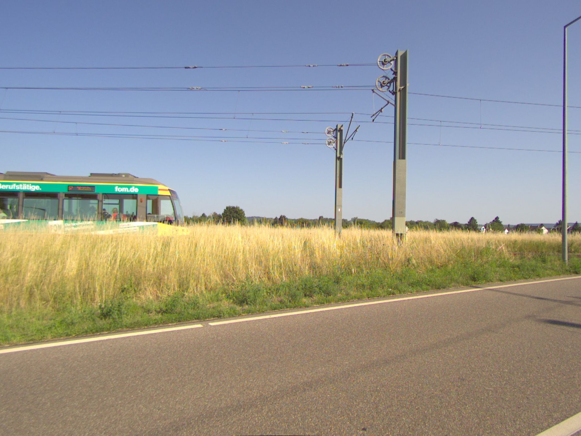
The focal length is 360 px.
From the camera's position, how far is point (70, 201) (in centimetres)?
1868

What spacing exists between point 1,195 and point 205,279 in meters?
14.7

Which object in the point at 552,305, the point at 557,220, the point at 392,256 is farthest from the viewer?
the point at 557,220

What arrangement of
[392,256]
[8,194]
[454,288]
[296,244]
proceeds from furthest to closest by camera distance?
[8,194] → [392,256] → [296,244] → [454,288]

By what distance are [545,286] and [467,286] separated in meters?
1.91

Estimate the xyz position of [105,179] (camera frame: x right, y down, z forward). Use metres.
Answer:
(-8.78, -1.74, 16.65)

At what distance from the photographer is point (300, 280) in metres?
7.15

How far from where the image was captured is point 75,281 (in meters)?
6.41

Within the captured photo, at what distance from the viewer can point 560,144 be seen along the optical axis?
1293 centimetres

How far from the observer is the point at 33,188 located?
16.2m

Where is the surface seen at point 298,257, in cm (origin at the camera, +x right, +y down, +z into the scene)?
(20, 95, 896)

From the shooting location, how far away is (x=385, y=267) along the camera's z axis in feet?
30.8

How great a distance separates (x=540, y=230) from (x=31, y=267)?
2698 cm

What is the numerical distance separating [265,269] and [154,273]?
8.01ft

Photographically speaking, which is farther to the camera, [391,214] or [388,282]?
[391,214]

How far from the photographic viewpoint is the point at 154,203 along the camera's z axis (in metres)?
16.7

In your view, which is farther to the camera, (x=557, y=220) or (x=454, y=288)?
(x=557, y=220)

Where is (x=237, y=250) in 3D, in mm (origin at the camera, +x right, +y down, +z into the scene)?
(-1189, 686, 7937)

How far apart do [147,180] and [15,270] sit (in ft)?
36.5

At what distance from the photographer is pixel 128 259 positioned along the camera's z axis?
762 centimetres

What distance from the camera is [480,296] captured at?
7333mm

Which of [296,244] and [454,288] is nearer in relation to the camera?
[454,288]

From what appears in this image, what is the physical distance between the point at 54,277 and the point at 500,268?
11.1m
